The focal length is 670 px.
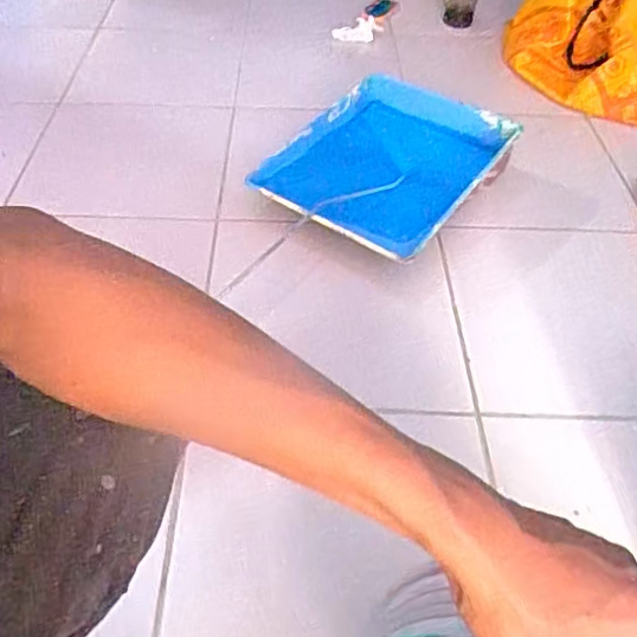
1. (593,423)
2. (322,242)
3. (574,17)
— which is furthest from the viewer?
(574,17)

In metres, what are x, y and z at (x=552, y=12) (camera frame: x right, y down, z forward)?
(0.404, -0.531, 1.128)

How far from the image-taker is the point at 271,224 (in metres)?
0.901

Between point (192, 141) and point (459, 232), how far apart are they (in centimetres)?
60.2

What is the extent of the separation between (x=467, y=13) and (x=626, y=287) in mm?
669

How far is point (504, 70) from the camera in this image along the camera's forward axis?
44.92 inches

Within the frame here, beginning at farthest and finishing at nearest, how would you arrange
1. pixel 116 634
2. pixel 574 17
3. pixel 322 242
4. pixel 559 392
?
pixel 574 17
pixel 559 392
pixel 322 242
pixel 116 634

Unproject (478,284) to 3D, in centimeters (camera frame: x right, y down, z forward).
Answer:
(21.7, -4.9, 92.3)

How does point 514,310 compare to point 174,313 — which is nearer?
point 174,313

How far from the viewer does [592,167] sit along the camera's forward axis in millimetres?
1089

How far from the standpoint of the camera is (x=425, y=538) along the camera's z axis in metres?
0.302

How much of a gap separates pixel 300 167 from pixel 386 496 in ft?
2.239

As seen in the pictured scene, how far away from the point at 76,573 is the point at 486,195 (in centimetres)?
77.1

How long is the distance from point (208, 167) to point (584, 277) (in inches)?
29.36

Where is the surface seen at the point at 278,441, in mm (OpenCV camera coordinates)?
(-18, 53, 302)

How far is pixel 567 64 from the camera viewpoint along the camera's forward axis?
112.2 centimetres

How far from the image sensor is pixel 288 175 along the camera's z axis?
913mm

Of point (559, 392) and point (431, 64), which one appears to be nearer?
point (559, 392)

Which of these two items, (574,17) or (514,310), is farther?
(574,17)

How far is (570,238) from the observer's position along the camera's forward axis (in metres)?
0.892

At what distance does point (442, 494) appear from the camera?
301mm

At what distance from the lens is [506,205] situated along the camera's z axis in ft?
3.210

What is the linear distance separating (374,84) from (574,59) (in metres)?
0.386
